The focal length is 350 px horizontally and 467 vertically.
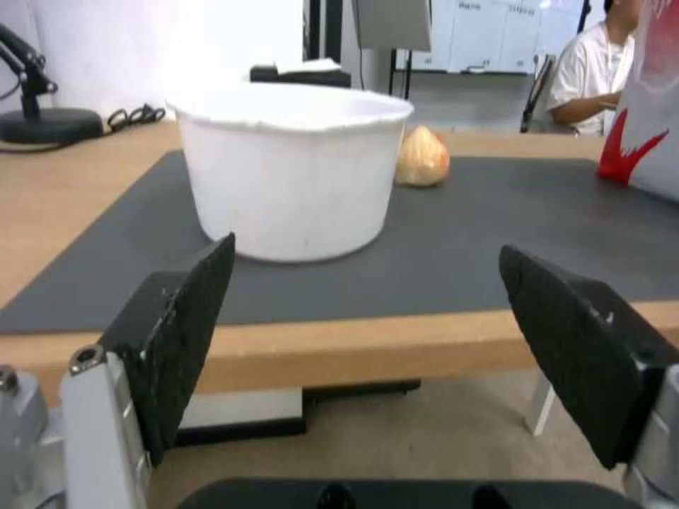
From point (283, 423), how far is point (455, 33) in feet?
8.551

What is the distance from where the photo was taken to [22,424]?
6.7 centimetres

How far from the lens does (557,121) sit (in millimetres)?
1912

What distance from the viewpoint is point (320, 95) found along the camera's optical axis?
427 mm

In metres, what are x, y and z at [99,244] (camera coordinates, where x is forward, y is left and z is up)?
(0.303, 0.216, 0.007)

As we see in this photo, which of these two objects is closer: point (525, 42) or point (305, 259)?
point (305, 259)

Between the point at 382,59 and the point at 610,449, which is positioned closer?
the point at 610,449

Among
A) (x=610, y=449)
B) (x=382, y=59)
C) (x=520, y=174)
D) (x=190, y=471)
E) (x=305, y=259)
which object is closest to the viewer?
(x=610, y=449)

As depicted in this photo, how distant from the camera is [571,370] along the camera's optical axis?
0.307 feet

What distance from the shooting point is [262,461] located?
104.5cm

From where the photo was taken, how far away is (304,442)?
3.629ft

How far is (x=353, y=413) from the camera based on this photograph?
1204mm

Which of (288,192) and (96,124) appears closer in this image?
(288,192)

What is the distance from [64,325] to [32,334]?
0.018m

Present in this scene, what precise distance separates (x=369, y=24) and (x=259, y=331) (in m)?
1.955

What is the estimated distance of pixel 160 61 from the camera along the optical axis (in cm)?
73.6

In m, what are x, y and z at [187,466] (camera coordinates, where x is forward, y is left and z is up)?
(1.017, 0.461, -0.476)

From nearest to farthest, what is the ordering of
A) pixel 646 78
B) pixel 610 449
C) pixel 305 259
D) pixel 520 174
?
1. pixel 610 449
2. pixel 305 259
3. pixel 646 78
4. pixel 520 174

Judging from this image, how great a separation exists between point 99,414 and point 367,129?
23.1 cm

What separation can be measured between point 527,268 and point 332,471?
1.055 metres

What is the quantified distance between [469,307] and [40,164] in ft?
1.880

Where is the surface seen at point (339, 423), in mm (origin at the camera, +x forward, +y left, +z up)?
(1165, 6, -428)

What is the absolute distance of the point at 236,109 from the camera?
40.5 centimetres
